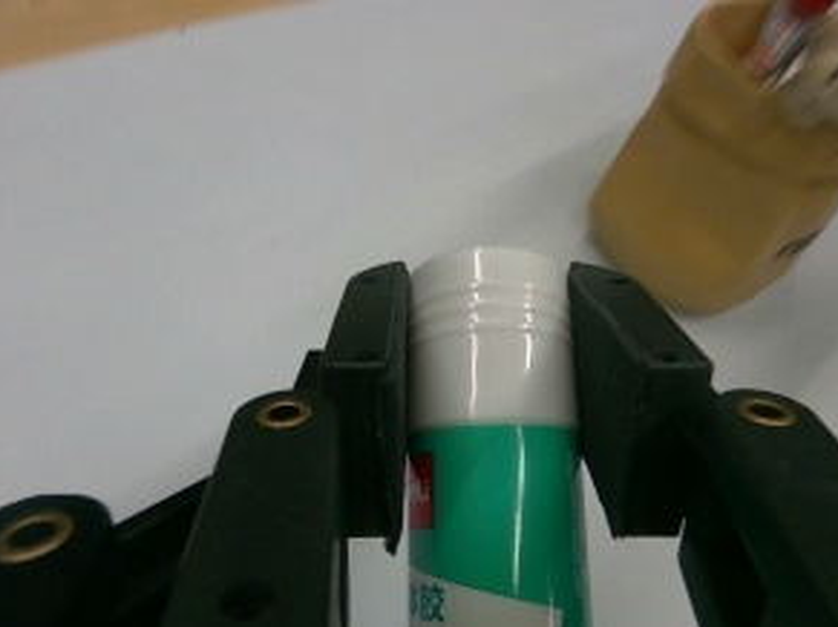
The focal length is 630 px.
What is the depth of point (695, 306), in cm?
21.1
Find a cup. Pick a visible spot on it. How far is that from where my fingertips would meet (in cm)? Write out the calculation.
Where the fingertips would meet: at (470, 319), depth: about 10.8 cm
Cup: at (724, 185), depth: about 18.2 cm
Forward = object depth - fingertip depth = 18.2 - 10.8 = 7.4 cm
Right of the fingertips: about 7.8 cm
Down from the fingertips: about -4.3 cm
Total distance = sqrt(forward^2 + right^2 + down^2) = sqrt(7.4^2 + 7.8^2 + (-4.3)^2) = 11.6 cm
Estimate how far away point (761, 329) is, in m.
0.22
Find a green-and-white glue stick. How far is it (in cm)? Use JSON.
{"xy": [496, 487], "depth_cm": 8.6}
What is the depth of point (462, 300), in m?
0.10
